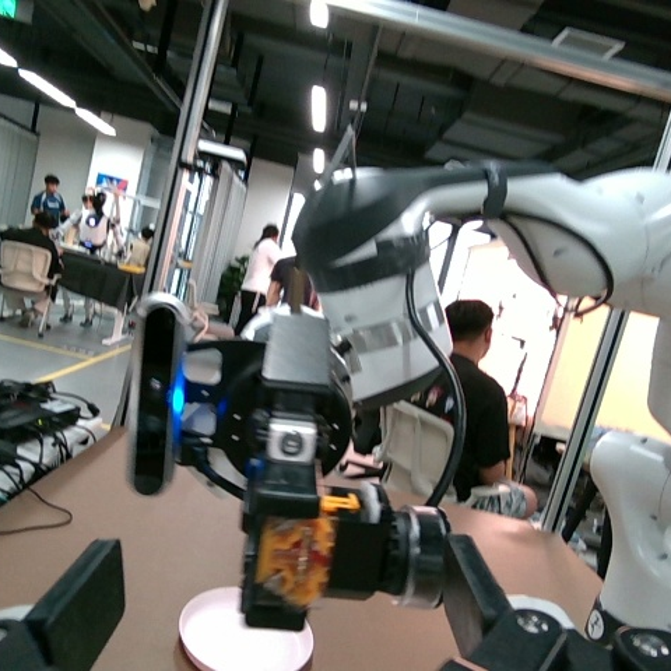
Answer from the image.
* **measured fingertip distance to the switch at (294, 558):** 2.0 cm
